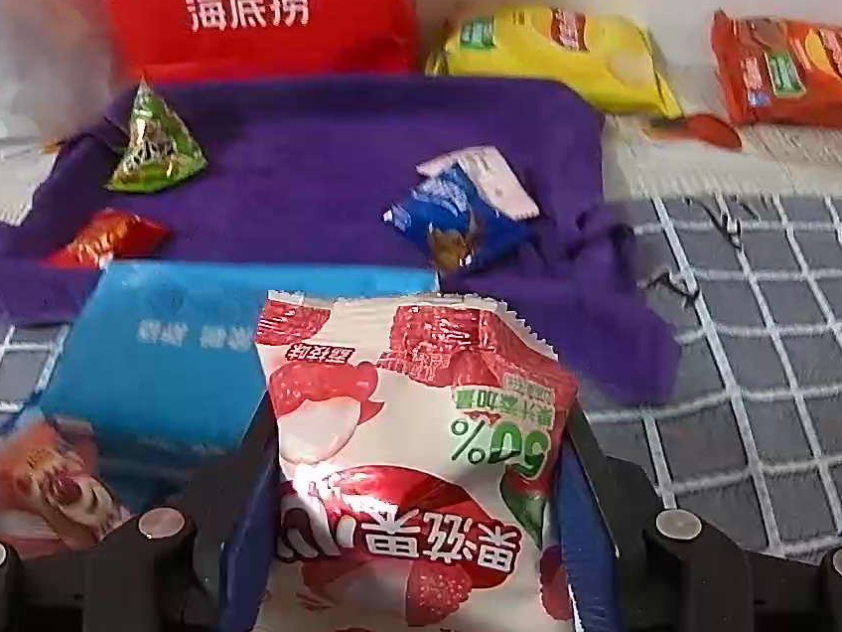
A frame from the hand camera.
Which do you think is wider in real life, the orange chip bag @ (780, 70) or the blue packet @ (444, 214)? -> The orange chip bag.
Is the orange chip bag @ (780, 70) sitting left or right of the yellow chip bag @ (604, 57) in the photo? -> Right.
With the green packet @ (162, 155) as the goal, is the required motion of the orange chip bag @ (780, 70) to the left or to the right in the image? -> Left.
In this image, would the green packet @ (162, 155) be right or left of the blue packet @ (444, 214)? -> Left.
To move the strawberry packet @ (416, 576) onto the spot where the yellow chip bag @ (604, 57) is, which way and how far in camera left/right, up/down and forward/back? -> Right by 5.5 inches, up by 7.8 inches, forward by 13.6 inches.
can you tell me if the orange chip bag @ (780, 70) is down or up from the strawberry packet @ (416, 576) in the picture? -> Up.
